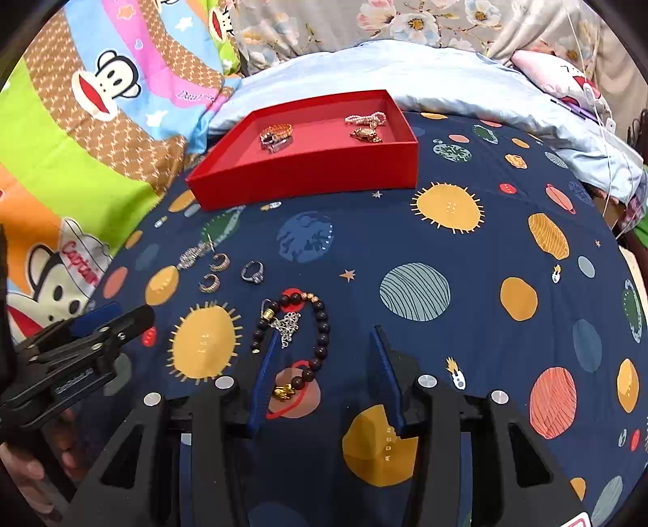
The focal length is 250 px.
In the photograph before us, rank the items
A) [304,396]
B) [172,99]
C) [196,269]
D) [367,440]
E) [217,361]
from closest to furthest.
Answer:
1. [367,440]
2. [304,396]
3. [217,361]
4. [196,269]
5. [172,99]

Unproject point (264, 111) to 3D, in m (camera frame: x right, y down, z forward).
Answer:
(-0.106, -0.284, 0.366)

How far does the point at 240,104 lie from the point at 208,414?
0.607 m

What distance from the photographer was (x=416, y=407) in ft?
0.220

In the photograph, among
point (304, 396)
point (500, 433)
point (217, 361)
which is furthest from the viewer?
point (217, 361)

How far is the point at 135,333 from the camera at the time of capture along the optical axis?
0.428ft

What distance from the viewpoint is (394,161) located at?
0.657 ft

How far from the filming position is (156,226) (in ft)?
0.931

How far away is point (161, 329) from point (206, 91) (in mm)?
642

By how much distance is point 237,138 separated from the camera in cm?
32.8

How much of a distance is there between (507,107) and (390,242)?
1.361ft

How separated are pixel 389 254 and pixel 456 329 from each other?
7.4 cm

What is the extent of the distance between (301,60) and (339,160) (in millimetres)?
986

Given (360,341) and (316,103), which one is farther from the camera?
(316,103)

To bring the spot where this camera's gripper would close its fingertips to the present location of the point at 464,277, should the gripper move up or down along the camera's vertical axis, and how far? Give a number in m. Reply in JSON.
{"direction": "up", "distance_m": 0.033}

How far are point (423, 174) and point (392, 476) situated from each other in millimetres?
262

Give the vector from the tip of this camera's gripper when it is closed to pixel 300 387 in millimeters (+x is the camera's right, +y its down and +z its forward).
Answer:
(-16, 31, 8)

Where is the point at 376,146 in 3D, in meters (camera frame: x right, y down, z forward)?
(0.044, -0.106, 0.190)

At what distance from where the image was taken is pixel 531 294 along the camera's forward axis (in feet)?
0.451

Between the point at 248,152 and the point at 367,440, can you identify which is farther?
the point at 248,152

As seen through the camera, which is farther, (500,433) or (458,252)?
(458,252)

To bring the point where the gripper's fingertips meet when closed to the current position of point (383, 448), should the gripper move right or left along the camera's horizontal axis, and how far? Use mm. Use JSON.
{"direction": "right", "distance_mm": 30}

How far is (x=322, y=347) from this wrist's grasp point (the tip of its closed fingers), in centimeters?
2.0

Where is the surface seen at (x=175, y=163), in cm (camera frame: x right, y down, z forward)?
(-27.9, -20.3, 37.5)

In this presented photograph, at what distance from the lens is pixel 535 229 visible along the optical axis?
0.555 feet

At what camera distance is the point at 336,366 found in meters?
0.142

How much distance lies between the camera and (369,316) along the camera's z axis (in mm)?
158
